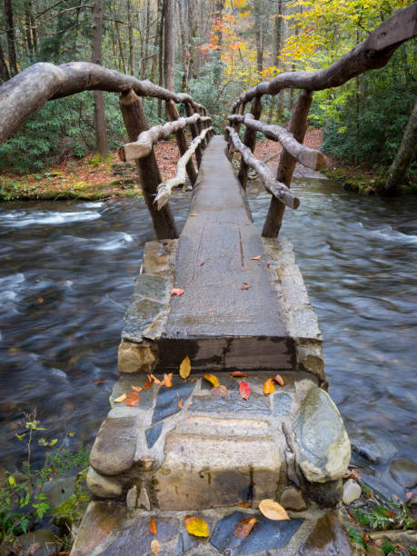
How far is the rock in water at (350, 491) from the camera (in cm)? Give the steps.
Edges: (349, 478), (349, 505)
Physical size ≈ 17.5 cm
Size in the image = 505 − 478 = 27 px
Focal length ≈ 350 px
Distance = focal length × physical size / size in the image = 350 × 17.5 / 27 = 226.9 cm
